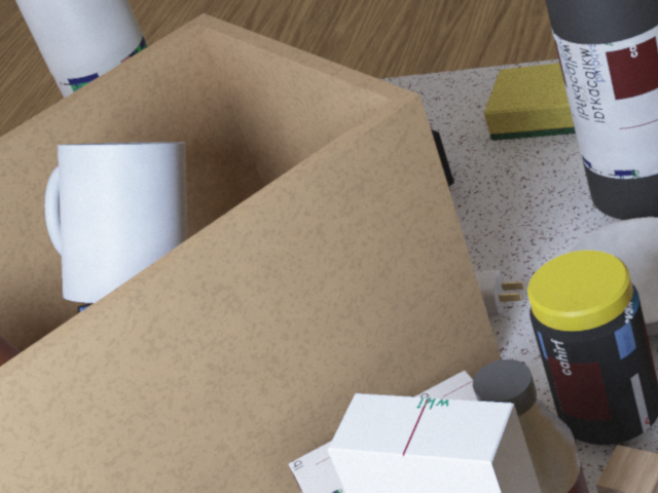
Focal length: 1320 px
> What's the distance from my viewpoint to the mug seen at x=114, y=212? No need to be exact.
80 cm.
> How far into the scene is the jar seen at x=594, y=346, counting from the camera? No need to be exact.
78 cm.
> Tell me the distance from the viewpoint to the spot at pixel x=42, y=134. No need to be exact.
94 cm.
